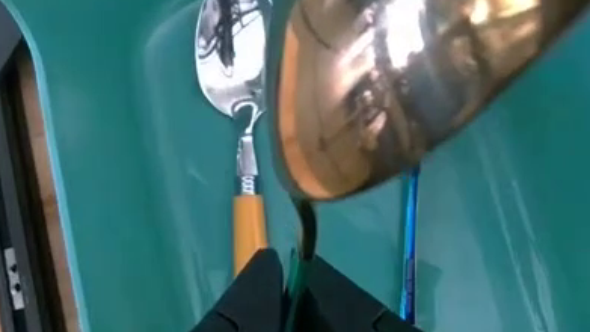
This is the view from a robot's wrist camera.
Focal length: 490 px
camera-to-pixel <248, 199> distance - 212 mm
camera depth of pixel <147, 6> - 222 mm
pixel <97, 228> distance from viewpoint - 161 mm
